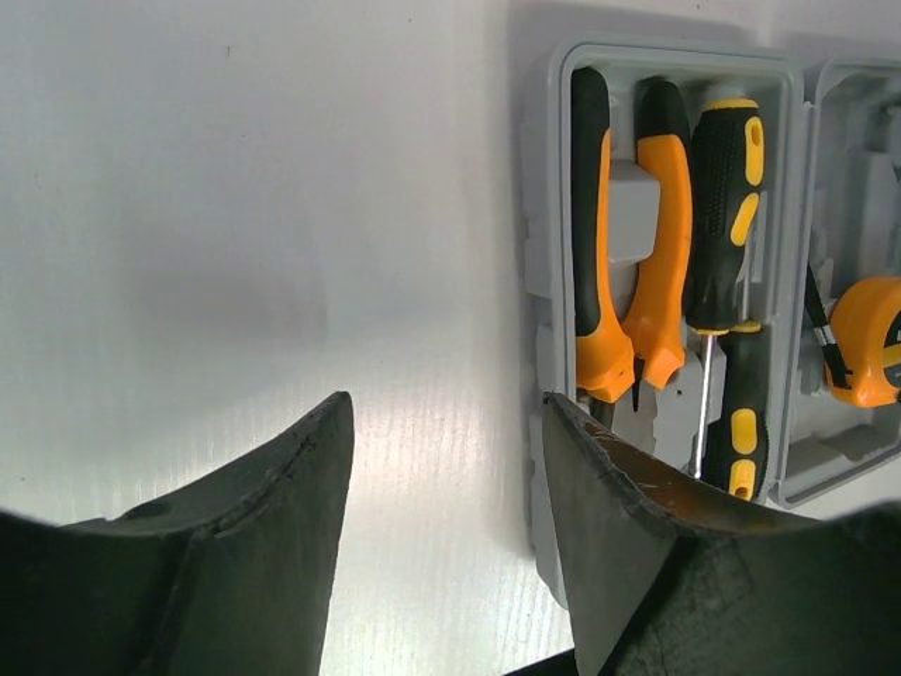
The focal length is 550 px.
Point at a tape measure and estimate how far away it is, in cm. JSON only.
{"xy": [865, 323], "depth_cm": 24.1}
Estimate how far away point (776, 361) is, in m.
0.236
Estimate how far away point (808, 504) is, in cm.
31.3
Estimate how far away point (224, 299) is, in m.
0.151
